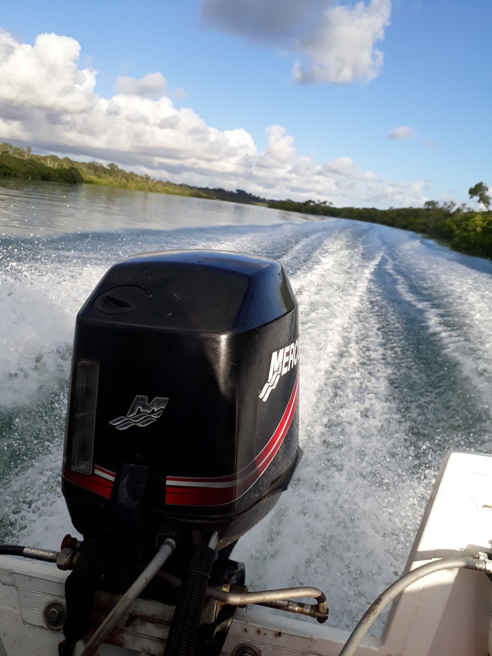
Guess how far the outboard motor located at (183, 397) is from the lens. Round it. Don't use digits.
one hundred nineteen centimetres

the surface at (39, 500) or the surface at (192, 335) nearer to camera
the surface at (192, 335)

what's the real distance the surface at (39, 500) to the outboard motor located at (183, 397)
Round it. Don't use digits.
seventy-six centimetres

Distance of the surface at (192, 335) relative to the surface at (172, 447)? Round it. Don't use digits.
nineteen centimetres

The surface at (172, 447) is less than 75 centimetres from camera, true? Write 1 for yes and 0 for no.
0

